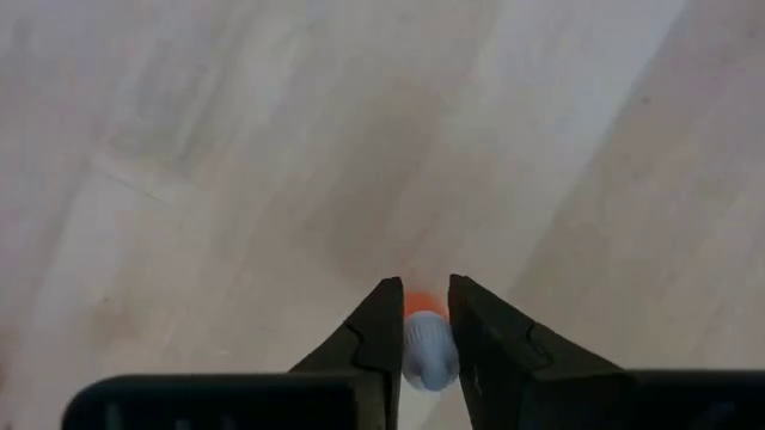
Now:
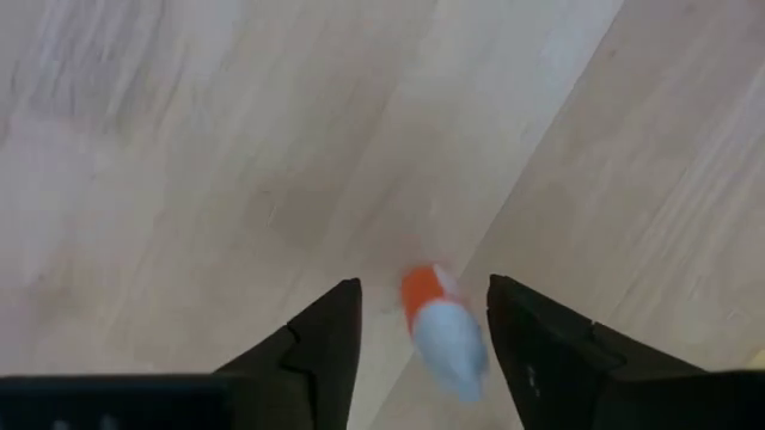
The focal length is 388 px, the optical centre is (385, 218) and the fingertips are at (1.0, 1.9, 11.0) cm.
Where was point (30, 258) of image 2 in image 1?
[96, 282]
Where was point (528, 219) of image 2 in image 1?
[563, 251]
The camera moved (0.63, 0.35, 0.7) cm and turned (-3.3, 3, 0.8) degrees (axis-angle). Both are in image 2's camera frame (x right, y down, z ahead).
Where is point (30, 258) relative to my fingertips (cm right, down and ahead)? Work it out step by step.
Match in image 1: (96, 282)
Lens distortion: small
With the camera's turn undone = (96, 282) rotated by (3.3, -3, -0.8) degrees = (67, 266)
Parallax in x = 67 - 30 = 37 px
Pixels from centre = 67 - 385 = -318 px
Depth = (focal length × move right - pixels from centre × move ahead) / parallax = (388 × 0.63 - (-318) × 0.7) / 37 = (244.44 - (-222.6)) / 37 = 467.04 / 37 = 12.6 cm
Right of the camera ≈ -11.7 cm
Down from the camera ≈ 1.3 cm
From the fingertips = (right, down, depth) - fingertips = (-11.7, 1.3, 12.6) - (1.0, 1.9, 11.0) = (-12.7, -0.6, 1.6) cm
Between the fingers? no
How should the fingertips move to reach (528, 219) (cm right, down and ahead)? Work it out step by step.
Match in image 1: (563, 251)
Lens distortion: small
With the camera's turn undone = (563, 251) rotated by (3.3, -3, -0.8) degrees = (539, 226)
Parallax in x = 539 - 528 = 11 px
Pixels from centre = 539 - 385 = 154 px
Depth = (focal length × move right - pixels from centre × move ahead) / parallax = (388 × 0.63 - 154 × 0.7) / 11 = (244.44 - 107.8) / 11 = 136.64 / 11 = 12.4 cm
Right of the camera = (x - centre x) × depth / focal length = (528 - 385) × 12.4 / 388 = 4.6 cm
Down from the camera = (y - centre y) × depth / focal length = (219 - 218) × 12.4 / 388 = 0.0 cm
From the fingertips = (right, down, depth) - fingertips = (4.6, 0.0, 12.4) - (1.0, 1.9, 11.0) = (3.6, -1.9, 1.4) cm
Between the fingers? no
